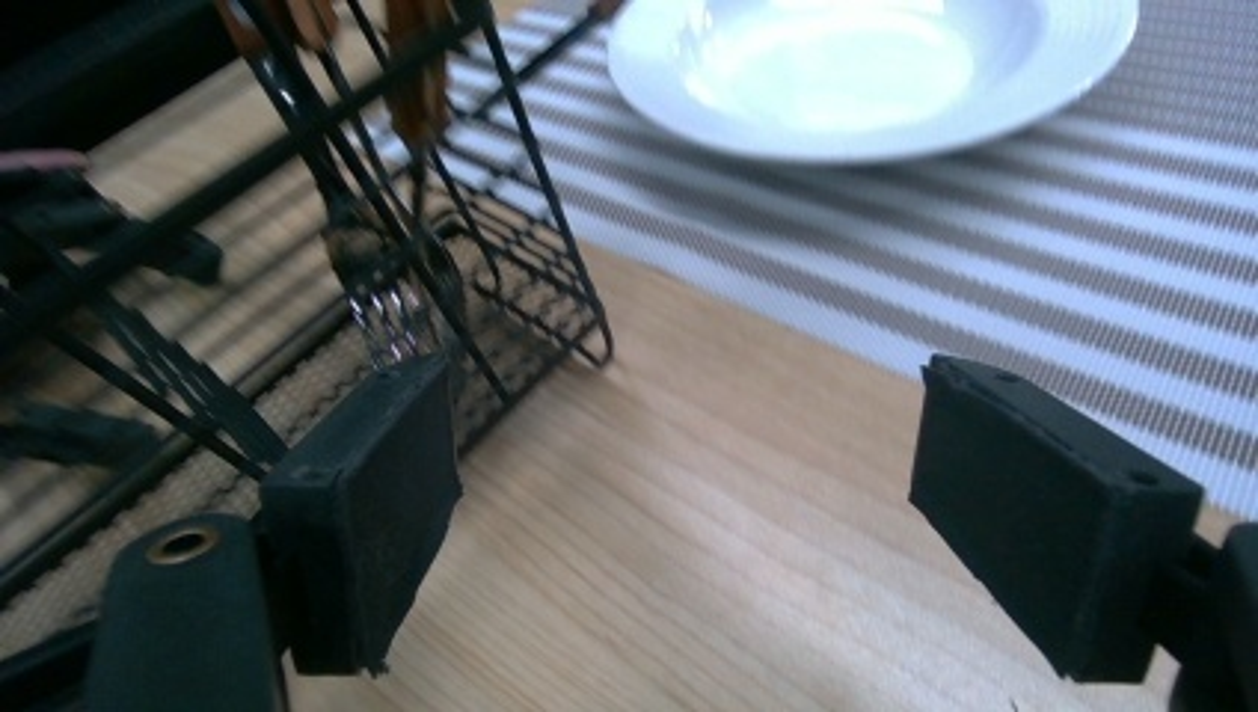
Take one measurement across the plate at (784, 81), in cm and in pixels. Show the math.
Real size ≈ 17.7 cm
Edges: (615, 81), (1096, 81)
Apparent size = 1096 - 615 = 481 px
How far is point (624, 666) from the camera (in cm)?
17.0
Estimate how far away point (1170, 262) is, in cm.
21.0
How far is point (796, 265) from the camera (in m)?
0.241
